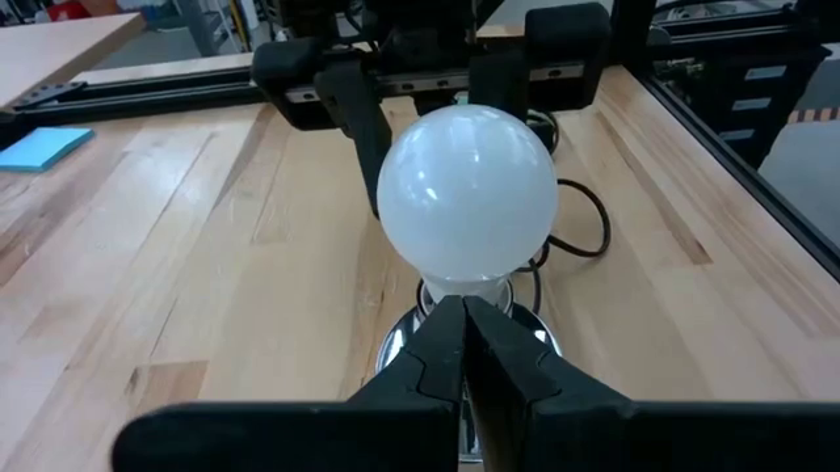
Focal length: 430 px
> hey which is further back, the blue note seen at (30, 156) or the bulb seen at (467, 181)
The blue note.
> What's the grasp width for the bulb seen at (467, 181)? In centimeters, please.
5.5 cm.
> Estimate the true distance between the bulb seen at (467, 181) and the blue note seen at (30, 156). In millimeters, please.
544 mm.
